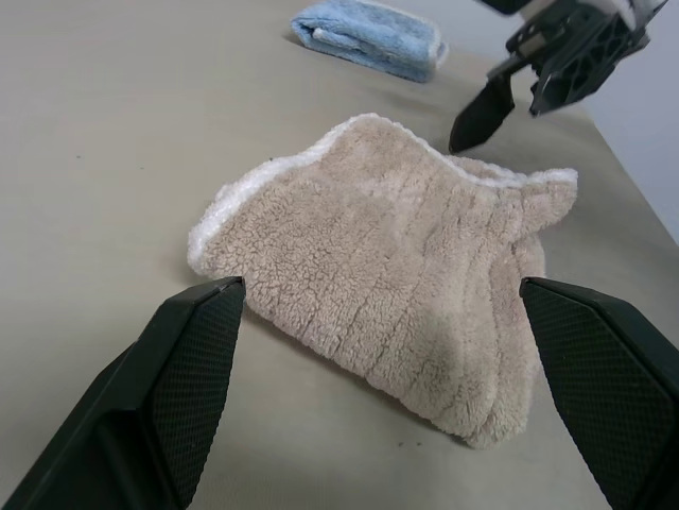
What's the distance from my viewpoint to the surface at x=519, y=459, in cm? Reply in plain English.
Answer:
The distance from the camera to the surface at x=519, y=459 is 13.7 cm.
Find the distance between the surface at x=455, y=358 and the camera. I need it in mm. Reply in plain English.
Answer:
The estimated depth of the surface at x=455, y=358 from the camera is 137 mm.
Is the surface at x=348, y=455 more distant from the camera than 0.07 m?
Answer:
Yes.
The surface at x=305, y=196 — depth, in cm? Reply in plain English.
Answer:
Seen from the camera, the surface at x=305, y=196 lies at a depth of 15.4 cm.
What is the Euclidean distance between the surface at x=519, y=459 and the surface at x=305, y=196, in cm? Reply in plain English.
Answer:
Going straight from the surface at x=519, y=459 to the surface at x=305, y=196 covers 11.5 cm.
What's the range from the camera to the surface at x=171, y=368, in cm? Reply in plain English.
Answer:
The z-distance from the camera to the surface at x=171, y=368 is 6.4 cm.
